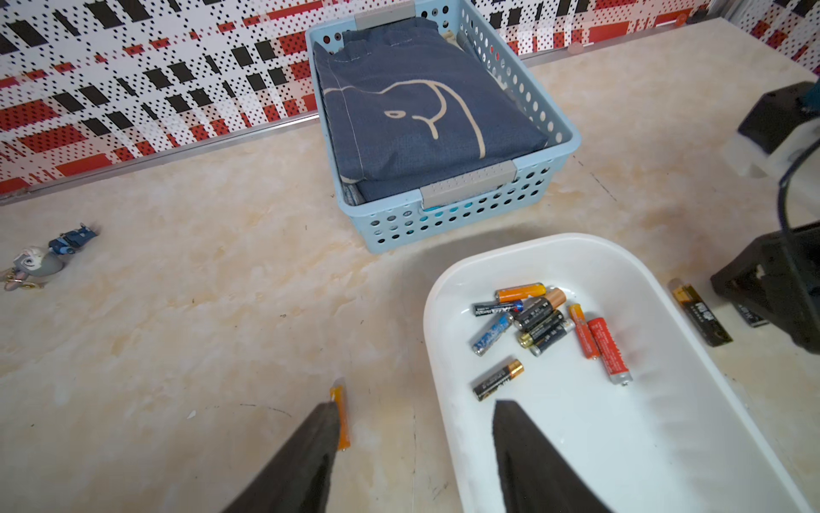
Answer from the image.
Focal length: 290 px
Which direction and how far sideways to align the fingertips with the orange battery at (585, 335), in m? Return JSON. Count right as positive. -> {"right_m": 0.141}
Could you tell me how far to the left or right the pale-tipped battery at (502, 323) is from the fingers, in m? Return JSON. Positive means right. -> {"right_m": 0.076}
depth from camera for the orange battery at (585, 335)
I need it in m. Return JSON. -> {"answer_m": 0.239}
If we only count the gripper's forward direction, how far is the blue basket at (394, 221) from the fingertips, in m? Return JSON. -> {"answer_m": 0.181}
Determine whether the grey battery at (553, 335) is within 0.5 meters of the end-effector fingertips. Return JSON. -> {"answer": true}
